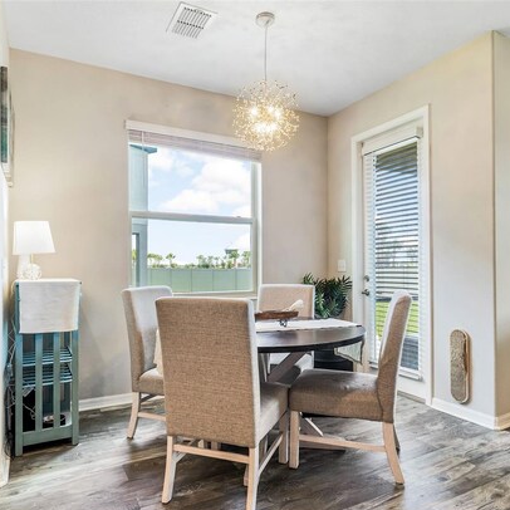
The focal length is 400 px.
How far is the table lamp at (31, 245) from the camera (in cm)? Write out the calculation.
Opposite edges: (33, 220), (33, 279)
True span ≈ 39.3 cm
Span in pixels = 279 - 220 = 59 px
Distance from the camera = focal length · true span / span in pixels = 400 · 39.3 / 59 = 266.4 cm
